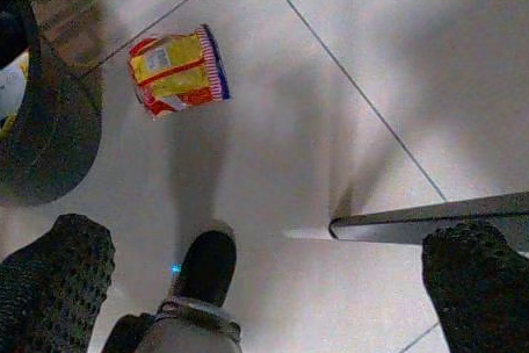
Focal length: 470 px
Please check if the packet seen at (178,69)'s width goes beyond 0.2 m. (Y/N)
N
As seen in the photo, which lies farther from the camera: the bin seen at (40,123) or the packet seen at (178,69)?
the packet
The packet seen at (178,69) from the bin seen at (40,123), distance (meters)?
0.222 m
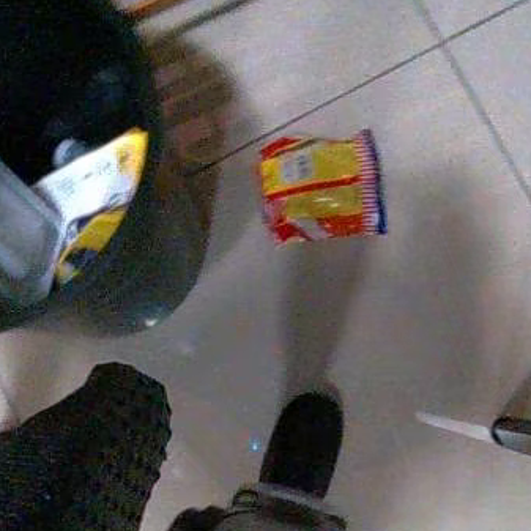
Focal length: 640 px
Please check if the snack packet seen at (317,183)'s width goes beyond 0.08 m. (Y/N)
Y
